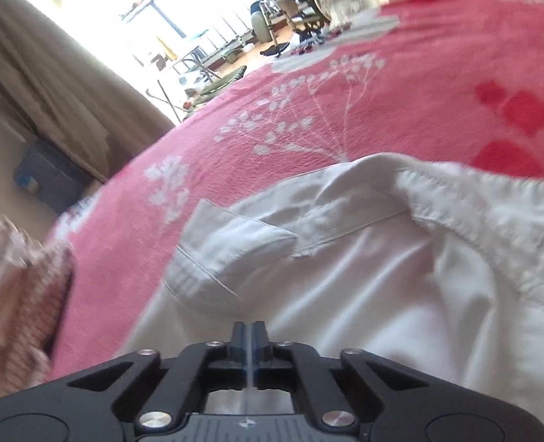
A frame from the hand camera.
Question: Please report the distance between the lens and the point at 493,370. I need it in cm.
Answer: 8.7 centimetres

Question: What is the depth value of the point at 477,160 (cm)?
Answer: 17.2 centimetres

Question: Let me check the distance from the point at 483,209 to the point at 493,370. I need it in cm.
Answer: 7.8 centimetres

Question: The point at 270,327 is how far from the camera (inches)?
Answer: 7.1 inches

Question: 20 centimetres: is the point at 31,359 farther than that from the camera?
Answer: yep

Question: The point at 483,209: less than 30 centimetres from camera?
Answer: yep

